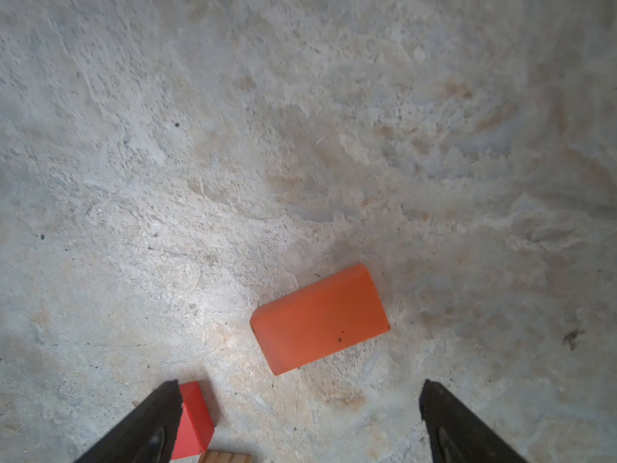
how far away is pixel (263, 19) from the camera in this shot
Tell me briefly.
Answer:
I'd estimate 4.6 inches.
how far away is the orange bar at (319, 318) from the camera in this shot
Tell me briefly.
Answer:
I'd estimate 4.6 inches.
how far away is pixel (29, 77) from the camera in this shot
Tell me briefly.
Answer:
I'd estimate 4.8 inches.
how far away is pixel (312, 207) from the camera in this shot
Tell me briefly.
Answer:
I'd estimate 5.0 inches.
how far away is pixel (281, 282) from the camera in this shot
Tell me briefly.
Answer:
I'd estimate 5.2 inches.
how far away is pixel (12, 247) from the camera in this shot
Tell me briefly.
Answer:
I'd estimate 5.1 inches.
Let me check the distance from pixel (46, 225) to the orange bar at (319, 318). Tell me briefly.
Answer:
approx 5.8 inches
